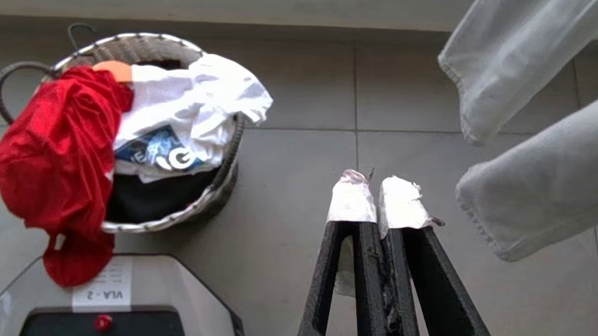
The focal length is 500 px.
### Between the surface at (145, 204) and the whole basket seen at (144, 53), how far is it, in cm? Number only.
27

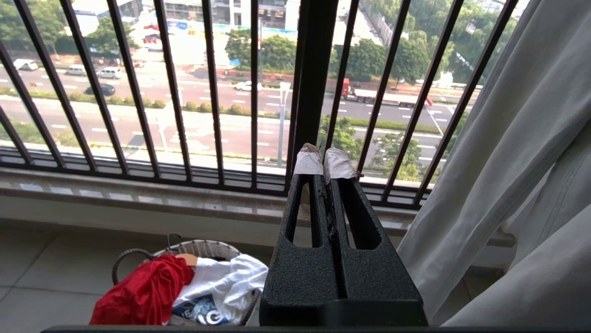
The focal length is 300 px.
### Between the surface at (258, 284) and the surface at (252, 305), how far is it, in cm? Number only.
6

